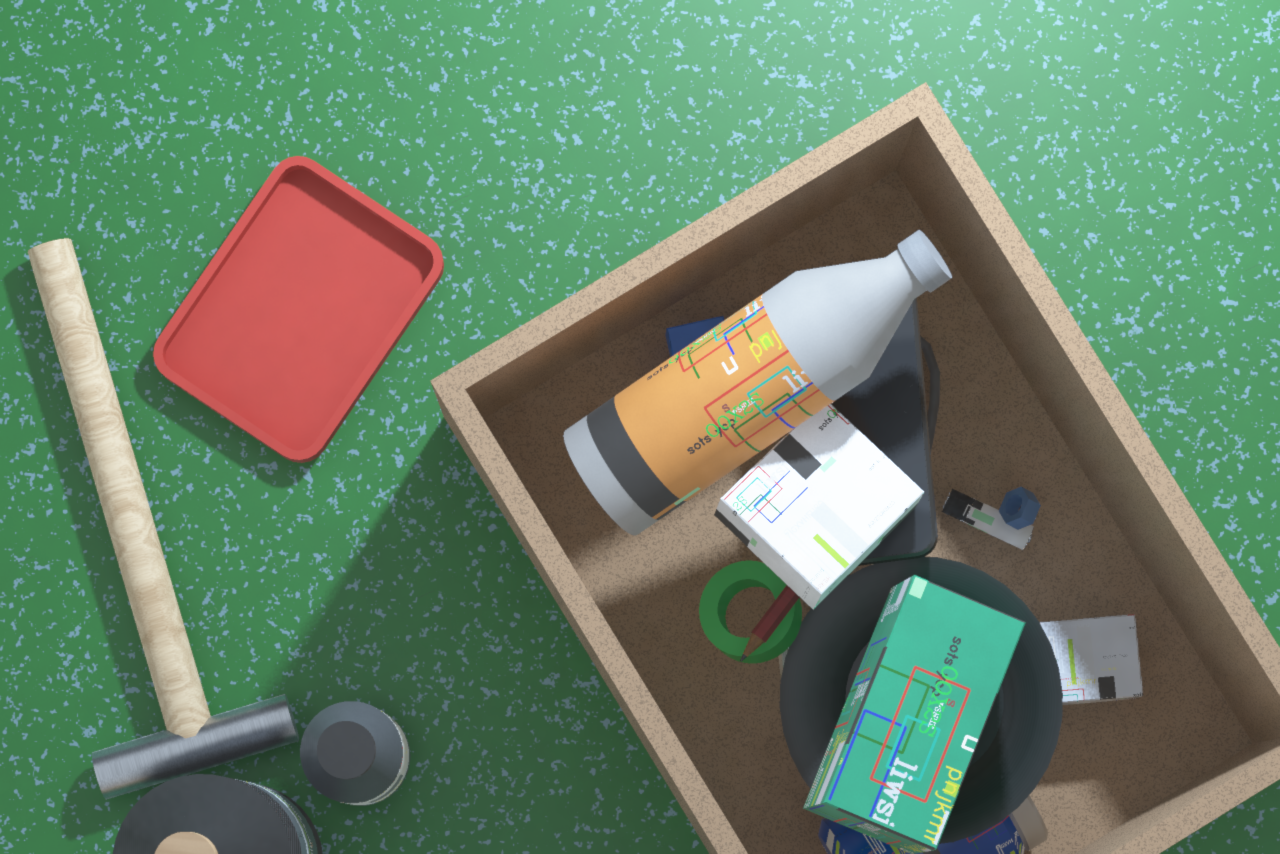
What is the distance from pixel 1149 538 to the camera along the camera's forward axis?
2.194 m

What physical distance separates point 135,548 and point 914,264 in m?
0.467

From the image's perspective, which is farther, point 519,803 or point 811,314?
point 519,803

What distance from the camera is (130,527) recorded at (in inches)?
88.32

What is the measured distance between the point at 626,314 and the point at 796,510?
161 millimetres

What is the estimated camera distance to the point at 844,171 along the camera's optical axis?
216.5cm

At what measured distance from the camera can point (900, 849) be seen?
7.136 ft

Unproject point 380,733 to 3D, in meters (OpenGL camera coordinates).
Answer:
(-0.136, -0.161, -2.147)

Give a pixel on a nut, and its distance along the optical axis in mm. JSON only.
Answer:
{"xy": [1014, 505], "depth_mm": 2254}

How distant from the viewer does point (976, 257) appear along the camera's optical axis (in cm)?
220.2

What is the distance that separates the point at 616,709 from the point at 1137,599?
0.965 feet

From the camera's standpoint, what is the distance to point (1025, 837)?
2.191 meters

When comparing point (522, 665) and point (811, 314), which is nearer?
point (811, 314)

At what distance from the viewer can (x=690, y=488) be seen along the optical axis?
2.123 meters

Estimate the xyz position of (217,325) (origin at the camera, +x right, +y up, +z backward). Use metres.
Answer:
(-0.235, 0.056, -2.278)

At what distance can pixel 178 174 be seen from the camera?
229.0 cm

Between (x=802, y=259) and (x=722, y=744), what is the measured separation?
27.3 cm
